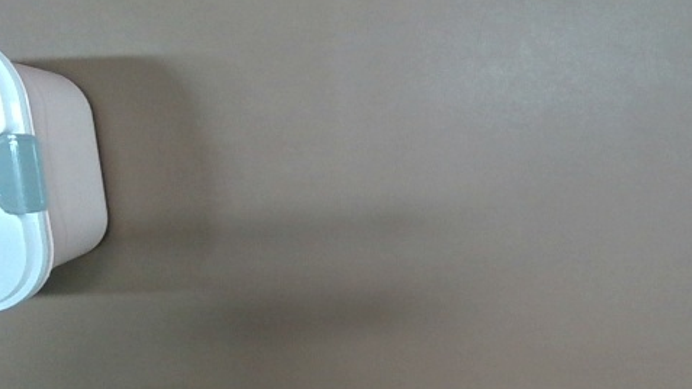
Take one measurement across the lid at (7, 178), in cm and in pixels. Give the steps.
Physical size: about 21.3 cm
Edge pixels: (7, 61), (7, 308)
Size in the image = 308 - 61 = 247 px
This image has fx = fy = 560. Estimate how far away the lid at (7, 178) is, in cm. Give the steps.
Depth = focal length * physical size / size in the image = 560 * 21.3 / 247 = 48.3 cm
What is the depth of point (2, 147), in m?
0.45
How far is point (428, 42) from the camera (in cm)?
57.2
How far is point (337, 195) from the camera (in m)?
0.61
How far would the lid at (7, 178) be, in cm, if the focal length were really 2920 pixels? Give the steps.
Depth = focal length * physical size / size in the image = 2920 * 21.3 / 247 = 251.8 cm
